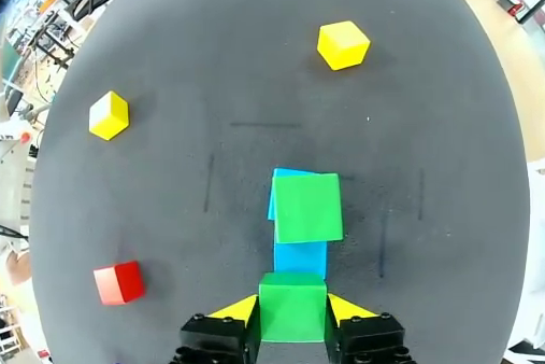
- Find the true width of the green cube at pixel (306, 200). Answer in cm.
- Roughly 2.8 centimeters.
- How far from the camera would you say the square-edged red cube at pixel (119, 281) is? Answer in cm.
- Roughly 12.3 centimeters.
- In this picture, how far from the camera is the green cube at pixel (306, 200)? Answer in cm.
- Roughly 9.8 centimeters.
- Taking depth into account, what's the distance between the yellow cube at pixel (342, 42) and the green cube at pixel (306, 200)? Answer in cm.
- Roughly 13.2 centimeters.
